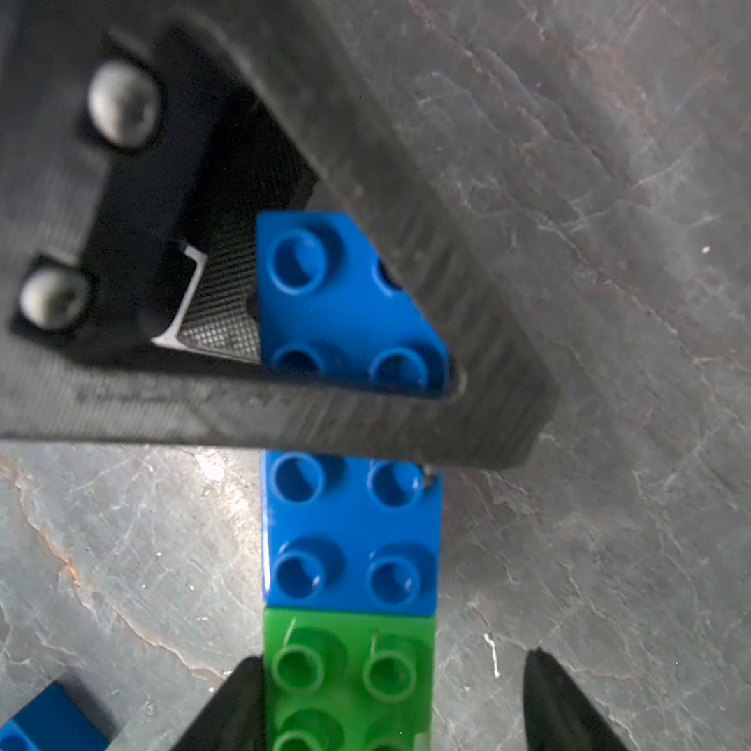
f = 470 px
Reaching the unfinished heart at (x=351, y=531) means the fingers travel 0.9 centimeters to the left, 3.4 centimeters up and 0.1 centimeters forward.
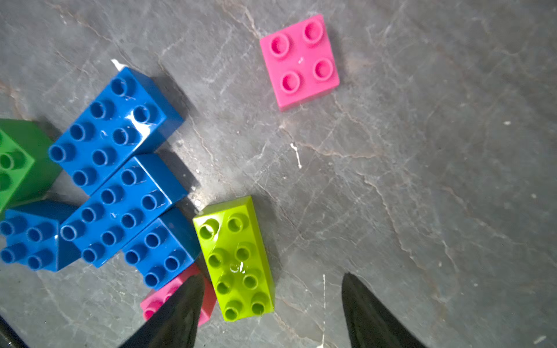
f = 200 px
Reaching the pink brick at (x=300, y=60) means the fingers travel 1.2 centimeters to the right, 9.1 centimeters up and 4.6 centimeters forward.
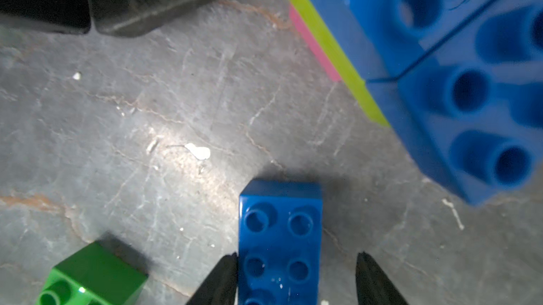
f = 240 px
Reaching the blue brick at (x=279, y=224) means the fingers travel 0.7 centimeters to the left, 2.2 centimeters up and 0.0 centimeters back.
